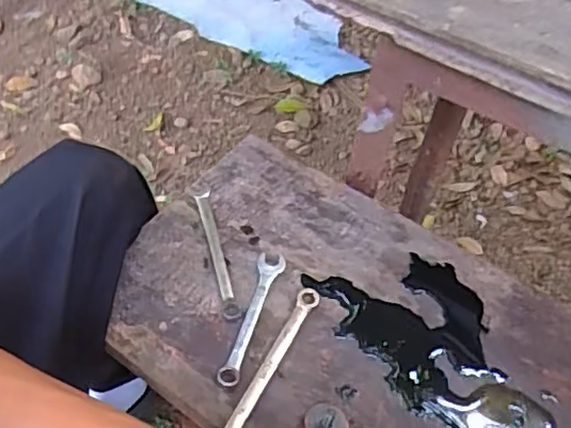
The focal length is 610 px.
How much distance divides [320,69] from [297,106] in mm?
127

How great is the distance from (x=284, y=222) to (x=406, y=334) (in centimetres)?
15.9

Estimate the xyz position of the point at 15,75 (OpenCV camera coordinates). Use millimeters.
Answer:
(-615, -316, 1353)

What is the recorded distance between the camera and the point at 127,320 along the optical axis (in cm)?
52.4

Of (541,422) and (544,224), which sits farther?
(544,224)

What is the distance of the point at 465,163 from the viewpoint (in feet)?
4.53

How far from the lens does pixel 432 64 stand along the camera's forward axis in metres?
0.53

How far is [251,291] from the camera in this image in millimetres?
553

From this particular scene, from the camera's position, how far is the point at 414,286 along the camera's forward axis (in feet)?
1.91

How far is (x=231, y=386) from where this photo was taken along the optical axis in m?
0.49

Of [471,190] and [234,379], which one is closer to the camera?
[234,379]

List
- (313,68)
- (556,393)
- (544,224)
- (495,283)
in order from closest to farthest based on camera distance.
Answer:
(556,393) < (495,283) < (544,224) < (313,68)

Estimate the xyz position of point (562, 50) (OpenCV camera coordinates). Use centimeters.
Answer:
(20.6, -12.2, 49.7)

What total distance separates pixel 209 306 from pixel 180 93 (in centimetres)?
96.2

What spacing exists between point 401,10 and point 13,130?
0.99m

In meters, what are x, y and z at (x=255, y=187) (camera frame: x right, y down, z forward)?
(-0.033, -0.027, 0.640)

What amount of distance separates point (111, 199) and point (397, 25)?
27.4 cm

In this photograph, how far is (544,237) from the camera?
1255 mm

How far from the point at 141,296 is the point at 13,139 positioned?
855mm

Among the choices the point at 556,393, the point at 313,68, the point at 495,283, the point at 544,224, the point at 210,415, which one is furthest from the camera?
the point at 313,68

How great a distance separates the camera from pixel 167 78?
4.753 feet

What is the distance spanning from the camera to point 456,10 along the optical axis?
52.1cm
